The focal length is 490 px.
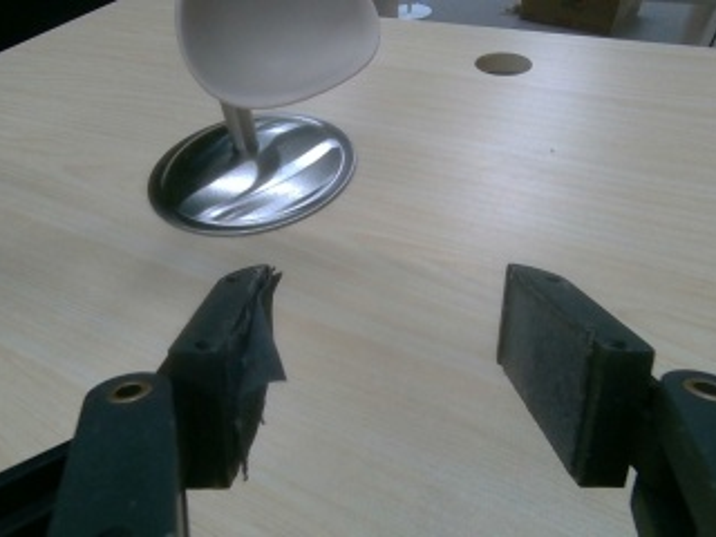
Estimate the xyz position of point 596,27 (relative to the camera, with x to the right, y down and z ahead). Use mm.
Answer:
(1052, -1064, 2167)

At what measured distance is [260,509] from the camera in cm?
19.1

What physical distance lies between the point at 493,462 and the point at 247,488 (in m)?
0.101

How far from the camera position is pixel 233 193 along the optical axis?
0.321 m

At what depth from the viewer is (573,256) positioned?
0.897 ft

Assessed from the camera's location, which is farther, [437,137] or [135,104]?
[135,104]

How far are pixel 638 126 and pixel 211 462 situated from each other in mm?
389

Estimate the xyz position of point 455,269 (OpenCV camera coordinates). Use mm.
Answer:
(54, 1, 273)

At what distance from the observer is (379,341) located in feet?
0.797

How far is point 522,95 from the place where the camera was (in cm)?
40.3

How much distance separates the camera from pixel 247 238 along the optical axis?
30.1 centimetres

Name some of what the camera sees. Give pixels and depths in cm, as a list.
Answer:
- dish [251, 173]: 33.3 cm

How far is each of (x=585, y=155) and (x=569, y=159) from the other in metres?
0.013

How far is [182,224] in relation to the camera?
1.009 ft

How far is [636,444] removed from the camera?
0.072m

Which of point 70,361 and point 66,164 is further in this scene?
point 66,164

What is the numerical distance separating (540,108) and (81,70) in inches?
17.79

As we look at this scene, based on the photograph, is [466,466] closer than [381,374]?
Yes
